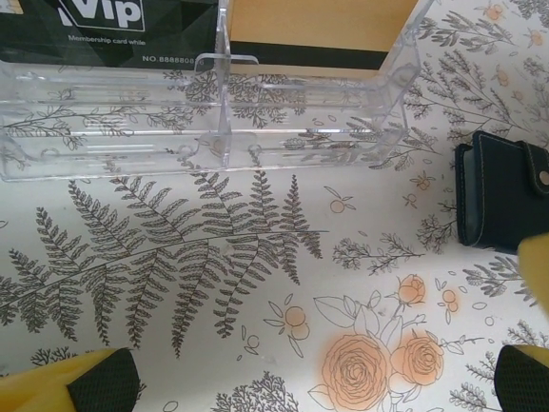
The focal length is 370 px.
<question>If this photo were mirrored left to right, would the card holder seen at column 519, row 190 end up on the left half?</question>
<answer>yes</answer>
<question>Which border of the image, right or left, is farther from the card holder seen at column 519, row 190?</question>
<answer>left</answer>
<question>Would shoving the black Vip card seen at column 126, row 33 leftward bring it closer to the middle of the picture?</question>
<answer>no</answer>
